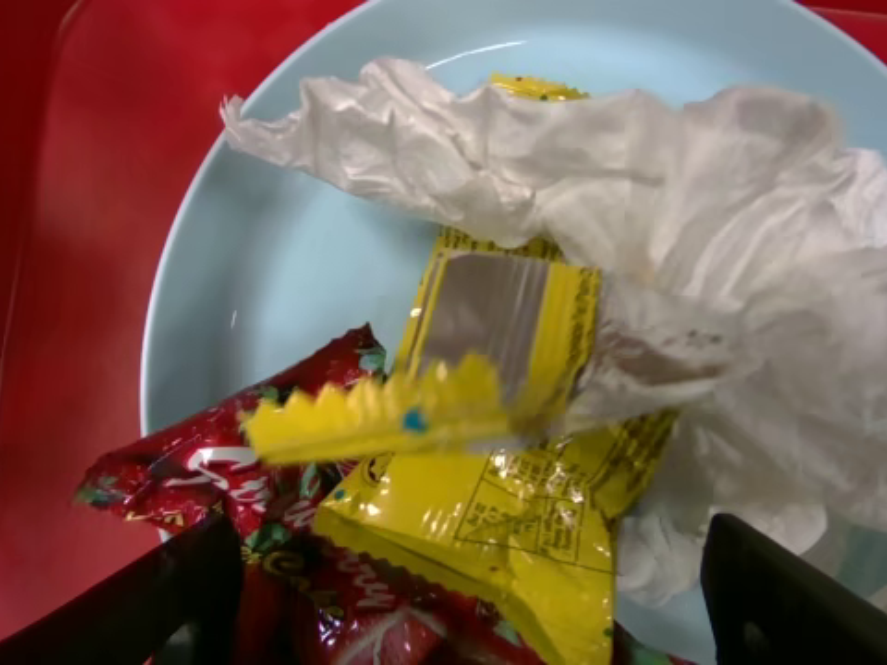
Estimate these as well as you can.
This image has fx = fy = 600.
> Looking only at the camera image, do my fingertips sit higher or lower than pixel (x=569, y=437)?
In the camera image, the fingertips appear lower than pixel (x=569, y=437).
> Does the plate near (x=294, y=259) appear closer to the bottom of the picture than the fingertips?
No.
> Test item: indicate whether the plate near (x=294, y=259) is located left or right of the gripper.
Left.
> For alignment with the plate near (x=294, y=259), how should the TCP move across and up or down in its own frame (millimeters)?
It's 40 mm to the left and 28 mm up in the gripper's frame.
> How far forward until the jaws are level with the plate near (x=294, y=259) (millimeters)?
That'd be 58 mm.
